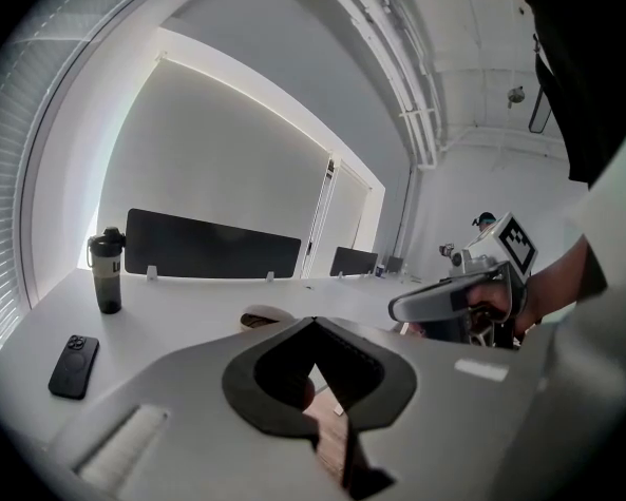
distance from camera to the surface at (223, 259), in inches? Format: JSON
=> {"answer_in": 25.3}
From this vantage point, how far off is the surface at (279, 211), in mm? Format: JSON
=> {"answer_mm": 1015}
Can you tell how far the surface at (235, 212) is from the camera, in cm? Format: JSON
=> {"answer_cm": 81.3}
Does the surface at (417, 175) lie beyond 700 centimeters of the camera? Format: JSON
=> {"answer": false}
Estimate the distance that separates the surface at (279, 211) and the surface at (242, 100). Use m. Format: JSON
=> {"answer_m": 0.711}
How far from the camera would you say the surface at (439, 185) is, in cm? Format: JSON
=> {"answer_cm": 264.3}
